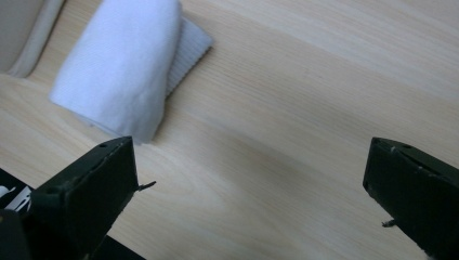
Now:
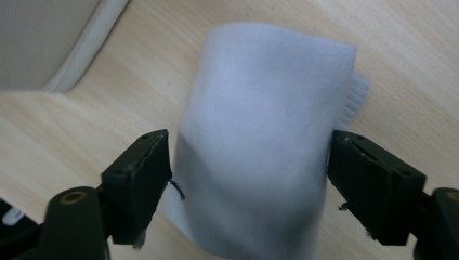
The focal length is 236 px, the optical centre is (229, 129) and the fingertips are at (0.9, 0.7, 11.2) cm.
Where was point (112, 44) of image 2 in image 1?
[53, 41]
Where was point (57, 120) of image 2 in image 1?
[23, 97]
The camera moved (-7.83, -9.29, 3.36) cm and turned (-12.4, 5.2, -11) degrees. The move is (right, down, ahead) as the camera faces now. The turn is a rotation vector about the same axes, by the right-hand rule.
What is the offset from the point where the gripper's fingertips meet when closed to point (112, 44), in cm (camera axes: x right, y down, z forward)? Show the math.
Same point in image 1: (53, 41)
Lens distortion: small
Corrected for the turn = (53, 41) rotated by (12.4, -5.2, 11) degrees = (19, -78)
Parallax in y = -78 - 44 = -122 px
Pixels from centre = -78 - 129 = -207 px
Depth = (focal length · move down - pixels from centre · move ahead) / parallax = (236 · (-9.29) - (-207) · 3.36) / (-122) = (-2192.44 - (-695.52)) / (-122) = -1496.92 / (-122) = 12.3 cm
Right of the camera = (x - centre x) · depth / focal length = (112 - 229) · 12.3 / 236 = -6.1 cm
Down from the camera = (y - centre y) · depth / focal length = (44 - 129) · 12.3 / 236 = -4.4 cm
Offset = (right, down, depth) - fingertips = (-6.1, -4.4, 12.3) - (0.9, 0.7, 11.2) = (-7.0, -5.1, 1.1) cm
Between the fingers? no
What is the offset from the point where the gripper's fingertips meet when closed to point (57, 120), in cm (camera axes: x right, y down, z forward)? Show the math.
Same point in image 1: (23, 97)
Lens distortion: small
Corrected for the turn = (23, 97) rotated by (12.4, -5.2, 11) degrees = (-20, -12)
Parallax in y = -12 - 120 = -132 px
Pixels from centre = -12 - 129 = -141 px
Depth = (focal length · move down - pixels from centre · move ahead) / parallax = (236 · (-9.29) - (-141) · 3.36) / (-132) = (-2192.44 - (-473.76)) / (-132) = -1718.68 / (-132) = 13.0 cm
Right of the camera = (x - centre x) · depth / focal length = (57 - 229) · 13.0 / 236 = -9.5 cm
Down from the camera = (y - centre y) · depth / focal length = (120 - 129) · 13.0 / 236 = -0.5 cm
Offset = (right, down, depth) - fingertips = (-9.5, -0.5, 13.0) - (0.9, 0.7, 11.2) = (-10.4, -1.2, 1.8) cm
Between the fingers? no
